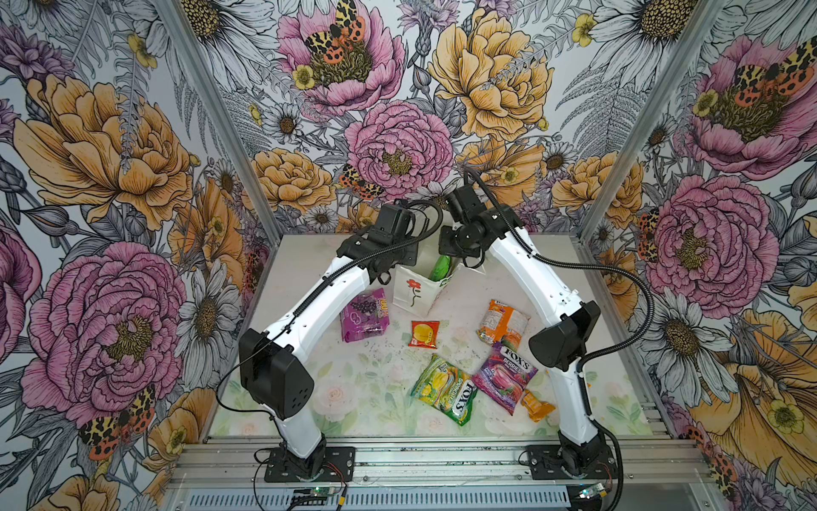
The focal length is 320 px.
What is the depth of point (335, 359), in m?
0.93
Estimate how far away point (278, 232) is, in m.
1.23
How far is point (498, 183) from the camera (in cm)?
110.0
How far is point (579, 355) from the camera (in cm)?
60.4
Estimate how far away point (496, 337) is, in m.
0.94
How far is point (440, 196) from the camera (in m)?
1.14
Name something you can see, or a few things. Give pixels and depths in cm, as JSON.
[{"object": "purple Fox's candy bag", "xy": [503, 377], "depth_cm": 85.9}, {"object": "green Fox's candy bag", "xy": [441, 384], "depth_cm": 84.6}, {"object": "small red snack packet", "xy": [424, 334], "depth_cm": 94.6}, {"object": "orange mango snack packet", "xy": [502, 323], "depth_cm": 95.3}]
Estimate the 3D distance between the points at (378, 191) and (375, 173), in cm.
7.1
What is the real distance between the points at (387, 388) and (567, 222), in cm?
91.1
